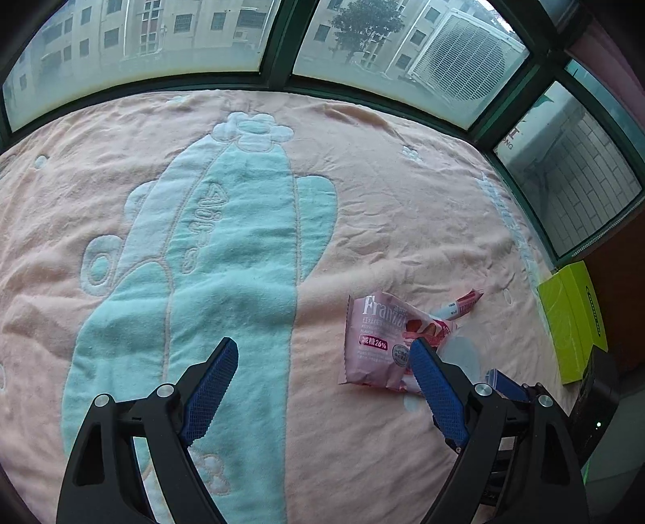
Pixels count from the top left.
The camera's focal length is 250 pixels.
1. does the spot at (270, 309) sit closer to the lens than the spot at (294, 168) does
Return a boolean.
true
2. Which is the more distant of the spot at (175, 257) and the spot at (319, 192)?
spot at (319, 192)
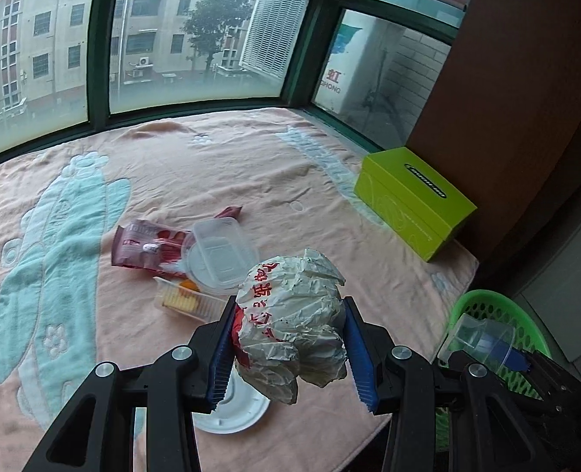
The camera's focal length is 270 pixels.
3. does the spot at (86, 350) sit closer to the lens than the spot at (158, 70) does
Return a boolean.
true
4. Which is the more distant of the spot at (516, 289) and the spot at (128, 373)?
spot at (516, 289)
